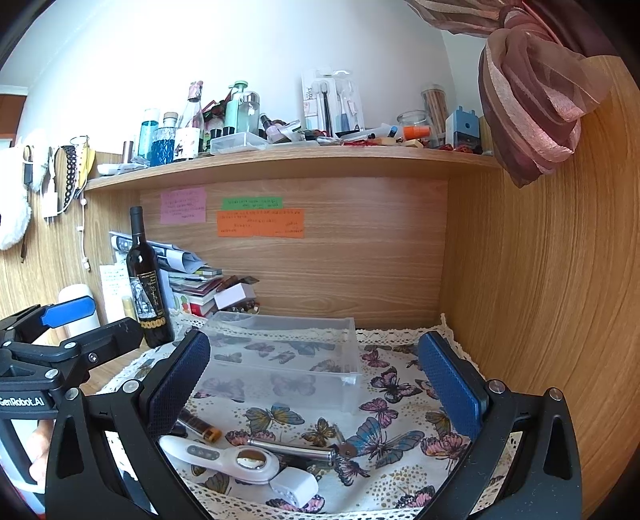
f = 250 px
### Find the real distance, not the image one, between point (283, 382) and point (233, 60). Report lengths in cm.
71.5 cm

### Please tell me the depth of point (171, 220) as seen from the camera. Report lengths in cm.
54.8 cm

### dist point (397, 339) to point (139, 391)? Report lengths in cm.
47.3 cm

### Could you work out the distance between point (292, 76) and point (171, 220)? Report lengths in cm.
46.4 cm

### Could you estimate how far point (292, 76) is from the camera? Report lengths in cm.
45.3 cm

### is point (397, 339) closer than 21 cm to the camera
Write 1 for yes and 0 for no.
0

